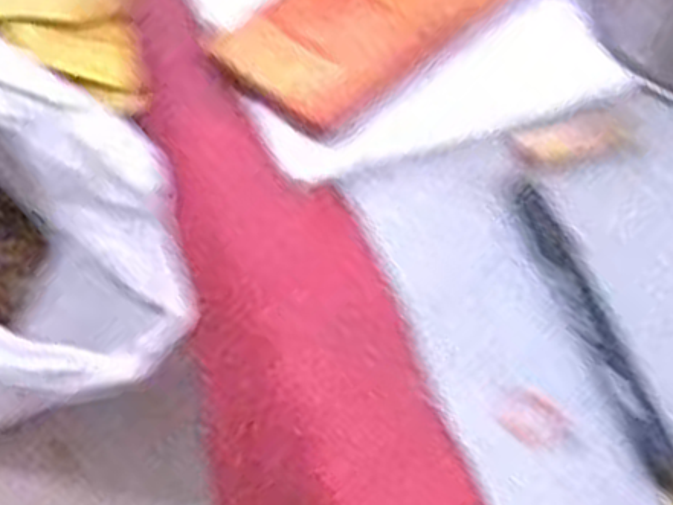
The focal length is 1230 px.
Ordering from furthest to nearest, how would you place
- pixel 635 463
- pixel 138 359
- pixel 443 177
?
pixel 138 359, pixel 443 177, pixel 635 463

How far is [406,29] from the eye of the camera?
53.5cm

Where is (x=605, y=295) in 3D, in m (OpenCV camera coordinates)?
(0.100, 0.016, 0.467)

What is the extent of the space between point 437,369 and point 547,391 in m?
0.040

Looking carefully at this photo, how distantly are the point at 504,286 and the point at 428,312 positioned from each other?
0.102ft

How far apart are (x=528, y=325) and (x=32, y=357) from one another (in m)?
0.308

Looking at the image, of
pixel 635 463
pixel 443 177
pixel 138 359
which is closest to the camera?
pixel 635 463

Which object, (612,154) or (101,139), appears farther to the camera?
(101,139)

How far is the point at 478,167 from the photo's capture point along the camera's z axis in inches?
19.77

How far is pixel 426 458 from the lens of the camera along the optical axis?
433 millimetres

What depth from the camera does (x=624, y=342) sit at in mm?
455

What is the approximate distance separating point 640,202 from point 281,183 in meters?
0.140

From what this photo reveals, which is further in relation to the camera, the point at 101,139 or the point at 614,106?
the point at 101,139

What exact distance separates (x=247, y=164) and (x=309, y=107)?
3.5 centimetres

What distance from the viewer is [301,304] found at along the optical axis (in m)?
0.465

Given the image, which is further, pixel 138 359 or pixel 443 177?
pixel 138 359

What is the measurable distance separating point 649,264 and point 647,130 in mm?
66

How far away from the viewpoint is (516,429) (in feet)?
1.431

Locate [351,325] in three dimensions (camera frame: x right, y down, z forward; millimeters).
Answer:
(6, 27, 460)

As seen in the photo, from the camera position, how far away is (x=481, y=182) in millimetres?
498

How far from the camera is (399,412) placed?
0.443m

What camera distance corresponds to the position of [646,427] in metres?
0.433

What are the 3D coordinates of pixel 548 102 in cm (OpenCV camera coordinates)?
(8.7, -6.1, 52.0)
